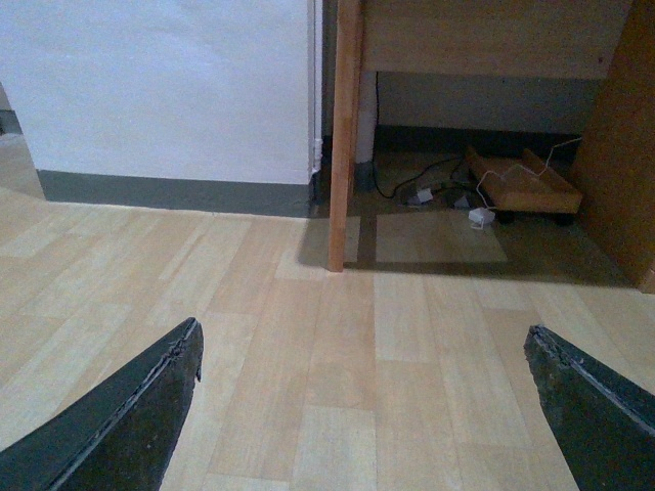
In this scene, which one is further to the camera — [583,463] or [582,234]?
[582,234]

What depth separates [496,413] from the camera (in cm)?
69.3

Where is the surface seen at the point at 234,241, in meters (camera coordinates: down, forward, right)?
(-0.026, 1.124, -0.254)

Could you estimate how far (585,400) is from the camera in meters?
0.081

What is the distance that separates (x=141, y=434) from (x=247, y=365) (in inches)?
29.10

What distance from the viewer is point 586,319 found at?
36.07 inches

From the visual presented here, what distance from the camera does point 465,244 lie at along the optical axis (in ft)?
3.851

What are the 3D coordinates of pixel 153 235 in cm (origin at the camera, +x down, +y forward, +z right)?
(-4.3, 112.8, -48.2)

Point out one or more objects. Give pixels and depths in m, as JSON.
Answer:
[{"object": "wooden floor", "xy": [307, 408], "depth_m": 0.698}]

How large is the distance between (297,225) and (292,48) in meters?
0.475

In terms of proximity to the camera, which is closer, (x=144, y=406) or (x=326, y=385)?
(x=144, y=406)

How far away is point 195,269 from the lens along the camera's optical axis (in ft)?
3.355

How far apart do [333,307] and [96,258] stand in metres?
0.629

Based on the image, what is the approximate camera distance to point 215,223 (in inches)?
46.97

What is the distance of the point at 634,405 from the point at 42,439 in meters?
0.101

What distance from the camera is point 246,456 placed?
62.3 centimetres

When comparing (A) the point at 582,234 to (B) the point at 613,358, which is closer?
(B) the point at 613,358

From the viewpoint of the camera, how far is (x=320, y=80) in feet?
3.504
